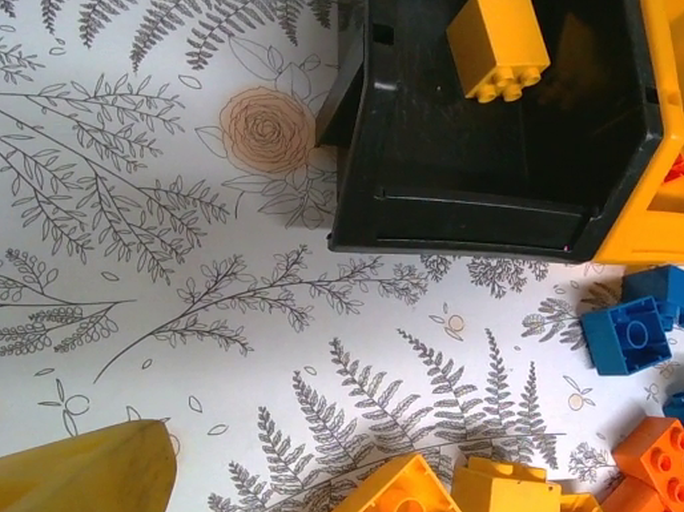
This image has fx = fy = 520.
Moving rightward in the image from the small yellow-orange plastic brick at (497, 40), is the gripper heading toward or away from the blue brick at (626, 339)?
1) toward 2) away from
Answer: 1)
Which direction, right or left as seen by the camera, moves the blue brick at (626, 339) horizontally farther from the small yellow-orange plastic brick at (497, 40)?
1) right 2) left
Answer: 1)
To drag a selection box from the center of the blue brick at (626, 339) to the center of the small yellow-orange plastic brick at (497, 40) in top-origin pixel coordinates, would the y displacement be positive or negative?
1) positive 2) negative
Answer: 2)
